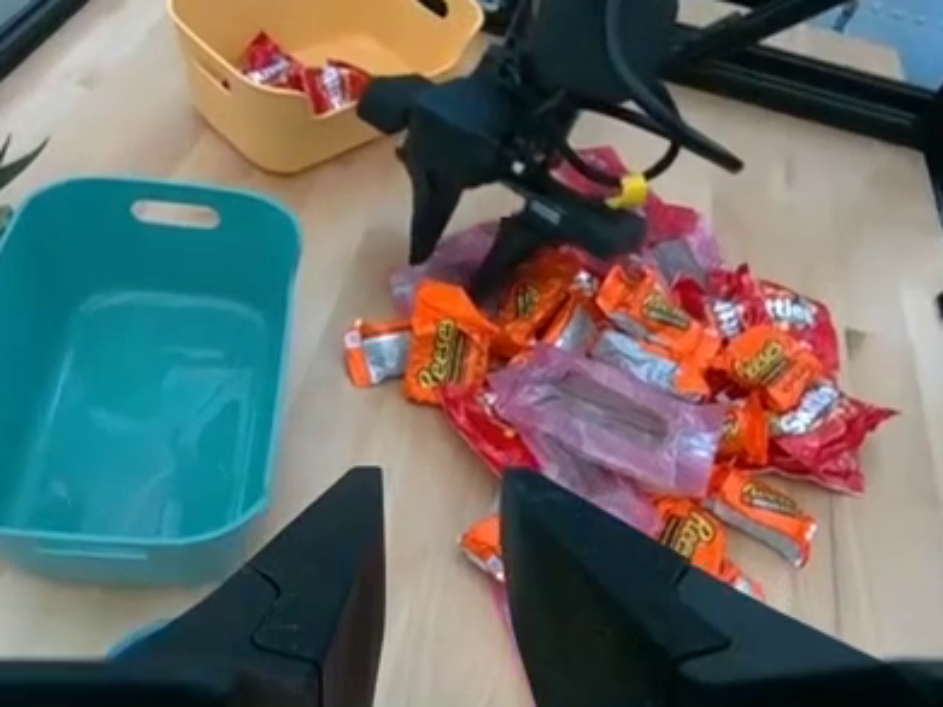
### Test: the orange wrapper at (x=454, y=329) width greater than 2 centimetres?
yes

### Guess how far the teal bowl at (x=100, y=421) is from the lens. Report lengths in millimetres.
That's 412 millimetres.

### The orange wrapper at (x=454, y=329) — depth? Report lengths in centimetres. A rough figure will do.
Roughly 44 centimetres from the viewpoint.

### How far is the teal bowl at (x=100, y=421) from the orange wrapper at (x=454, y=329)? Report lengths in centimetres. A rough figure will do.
Straight line: 20 centimetres.

